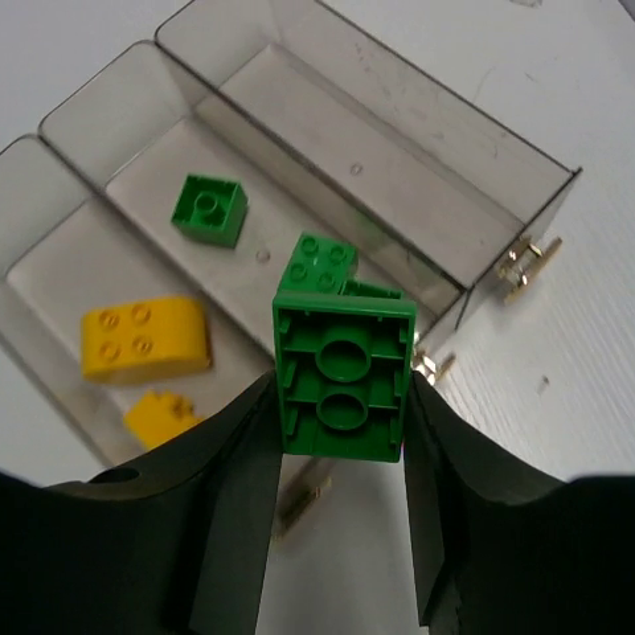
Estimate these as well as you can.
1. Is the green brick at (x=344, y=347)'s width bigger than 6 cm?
No.
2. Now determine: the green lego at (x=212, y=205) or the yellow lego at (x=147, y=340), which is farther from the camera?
The green lego.
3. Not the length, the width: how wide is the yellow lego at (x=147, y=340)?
5.8 cm.
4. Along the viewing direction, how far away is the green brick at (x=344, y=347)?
13.3 cm.
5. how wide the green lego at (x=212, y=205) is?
3.7 cm.
